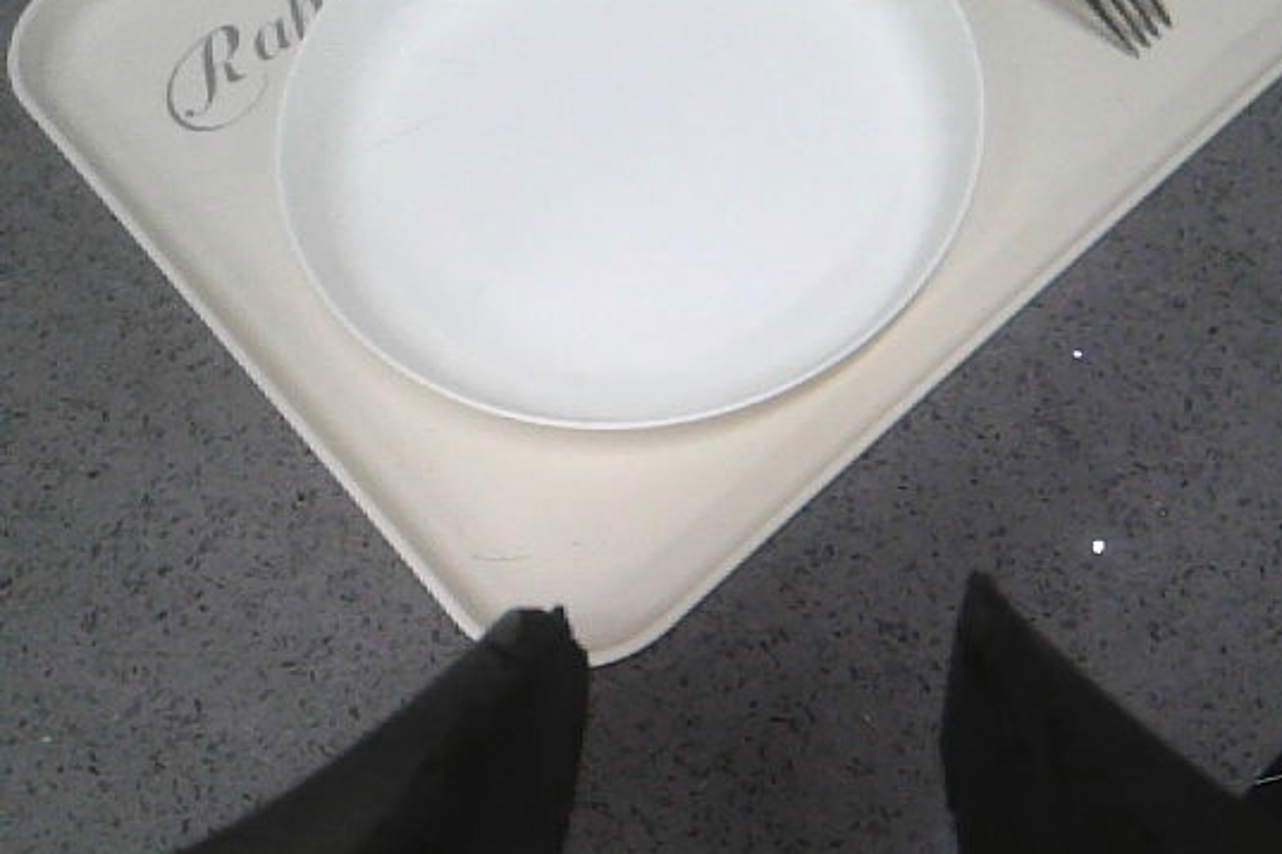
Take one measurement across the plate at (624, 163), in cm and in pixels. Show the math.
Actual size ≈ 18.1 cm
Opposite edges: (278, 166), (977, 166)
Apparent size = 977 − 278 = 699 px
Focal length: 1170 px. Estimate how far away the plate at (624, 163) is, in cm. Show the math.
Distance = focal length × actual size ÷ apparent size = 1170 × 18.1 ÷ 699 = 30.3 cm
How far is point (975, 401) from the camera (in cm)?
29.4
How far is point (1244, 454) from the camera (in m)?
0.285
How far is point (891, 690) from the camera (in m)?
0.266
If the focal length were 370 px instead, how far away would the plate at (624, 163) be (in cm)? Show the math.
Distance = focal length × actual size ÷ apparent size = 370 × 18.1 ÷ 699 = 9.6 cm
